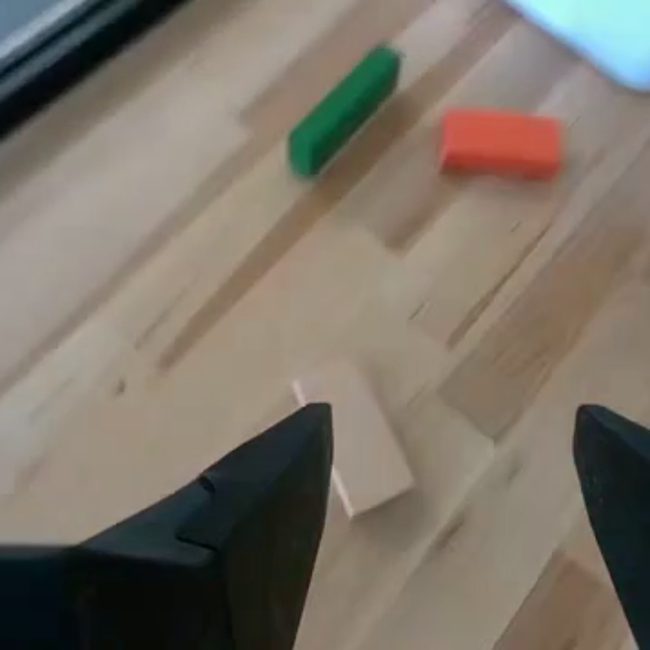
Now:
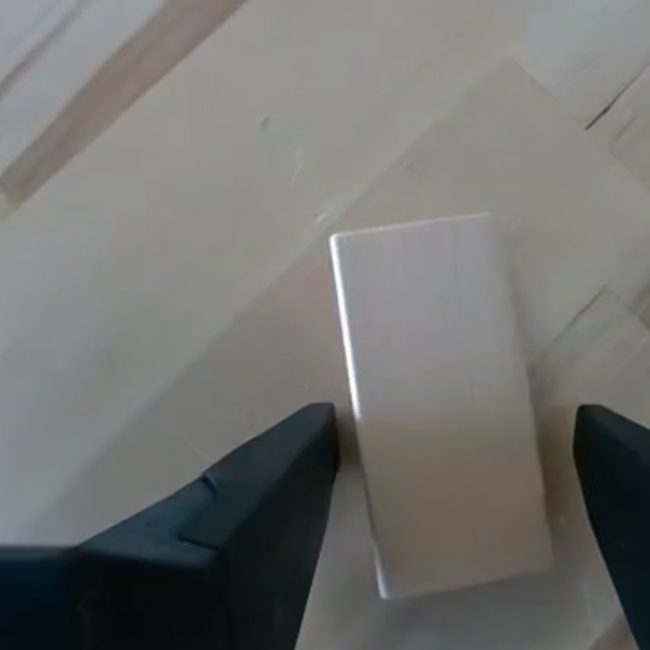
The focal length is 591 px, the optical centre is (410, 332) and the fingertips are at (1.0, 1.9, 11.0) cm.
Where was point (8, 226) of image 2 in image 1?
[161, 382]
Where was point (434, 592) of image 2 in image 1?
[370, 510]
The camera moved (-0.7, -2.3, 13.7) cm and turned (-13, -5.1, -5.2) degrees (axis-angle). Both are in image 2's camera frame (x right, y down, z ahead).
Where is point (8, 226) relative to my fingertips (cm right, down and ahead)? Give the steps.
In image 1: (161, 382)
Lens distortion: small
Corrected for the turn = (161, 382) rotated by (13, 5.1, 5.2) degrees = (221, 228)
Parallax in x = 221 − 8 = 213 px
Pixels from centre = 221 − 410 = -189 px
Depth = (focal length × move right − pixels from centre × move ahead) / parallax = (591 × (-0.7) − (-189) × 13.7) / 213 = (-413.7 − (-2589.3)) / 213 = 2175.6 / 213 = 10.2 cm
Right of the camera = (x − centre x) × depth / focal length = (8 − 410) × 10.2 / 591 = -6.9 cm
Down from the camera = (y − centre y) × depth / focal length = (226 − 332) × 10.2 / 591 = -1.8 cm
Offset = (right, down, depth) − fingertips = (-6.9, -1.8, 10.2) − (1.0, 1.9, 11.0) = (-7.9, -3.7, -0.8) cm
Between the fingers? no
